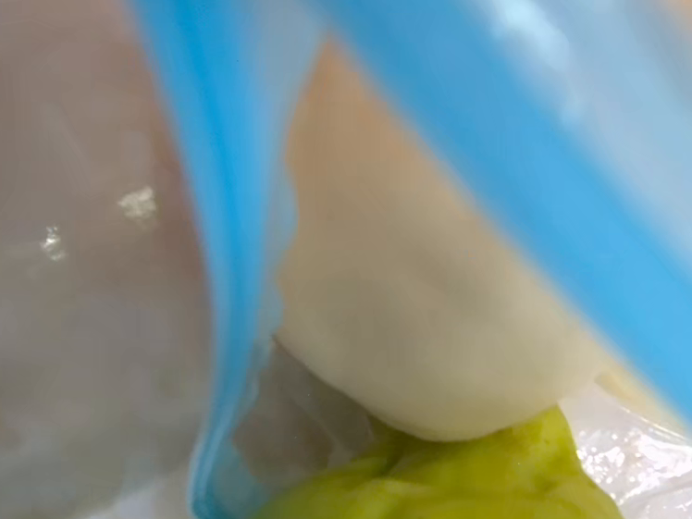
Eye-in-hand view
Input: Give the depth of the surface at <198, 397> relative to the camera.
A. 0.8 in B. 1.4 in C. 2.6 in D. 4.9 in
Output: D
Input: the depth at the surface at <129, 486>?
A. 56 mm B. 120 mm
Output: B
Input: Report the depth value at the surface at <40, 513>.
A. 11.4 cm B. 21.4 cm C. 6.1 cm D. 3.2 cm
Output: A
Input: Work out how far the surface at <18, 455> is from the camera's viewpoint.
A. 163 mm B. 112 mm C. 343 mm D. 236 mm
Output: B
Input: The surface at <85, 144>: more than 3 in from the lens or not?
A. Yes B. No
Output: A
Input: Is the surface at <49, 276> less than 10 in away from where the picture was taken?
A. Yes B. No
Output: A
